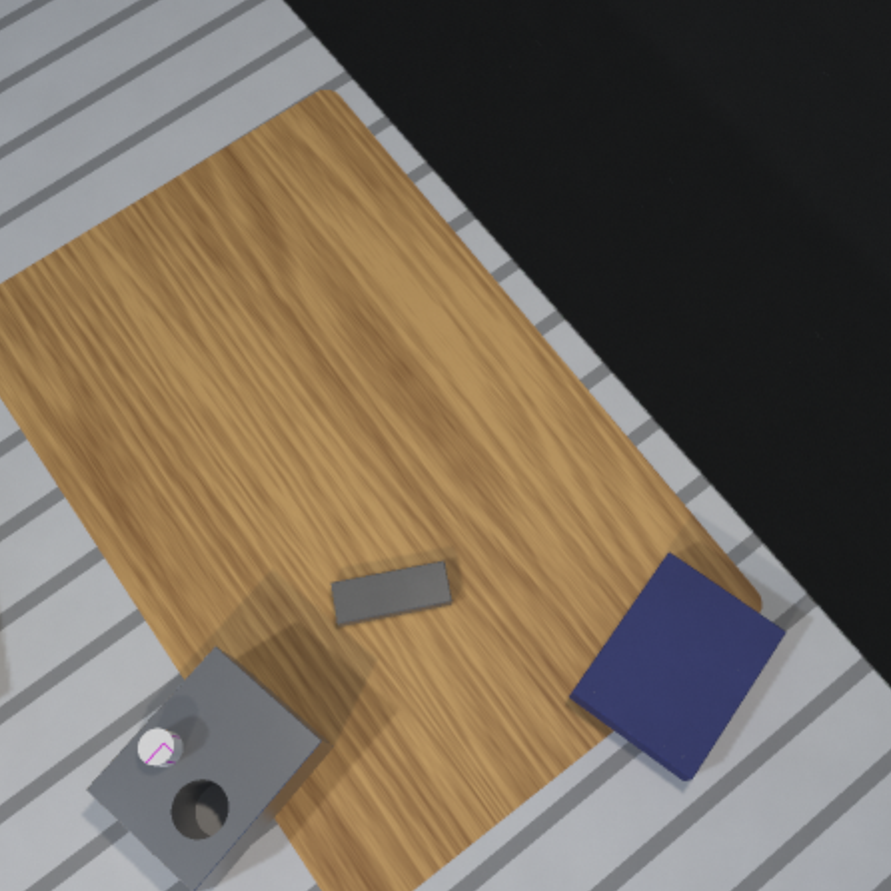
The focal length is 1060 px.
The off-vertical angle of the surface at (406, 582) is 90°.
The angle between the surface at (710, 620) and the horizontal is 0°.
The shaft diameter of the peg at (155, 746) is 2 centimeters.
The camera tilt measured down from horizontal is 71°.
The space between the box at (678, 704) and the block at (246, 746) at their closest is 16 centimeters.
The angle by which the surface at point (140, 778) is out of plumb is 90°.
